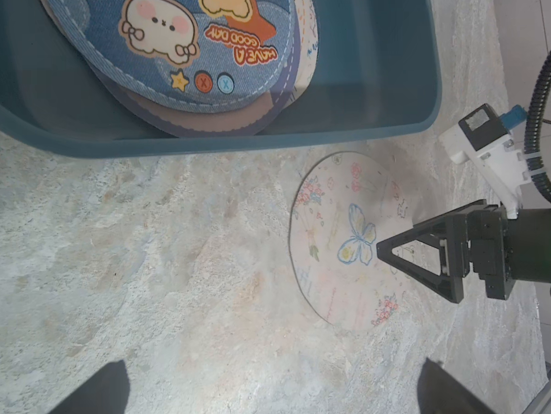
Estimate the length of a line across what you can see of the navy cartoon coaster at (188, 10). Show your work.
Real span ~ 17.6 cm
Edge pixels: (51, 10), (296, 10)
Apparent span = 296 - 51 = 245 px
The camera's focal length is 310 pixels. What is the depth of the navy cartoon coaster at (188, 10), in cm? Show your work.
Depth = focal length * real span / apparent span = 310 * 17.6 / 245 = 22.3 cm
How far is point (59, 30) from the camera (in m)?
0.193
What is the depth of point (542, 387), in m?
0.524
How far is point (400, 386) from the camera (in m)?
0.336
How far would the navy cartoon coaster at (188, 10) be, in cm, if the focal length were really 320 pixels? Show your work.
Depth = focal length * real span / apparent span = 320 * 17.6 / 245 = 23.0 cm
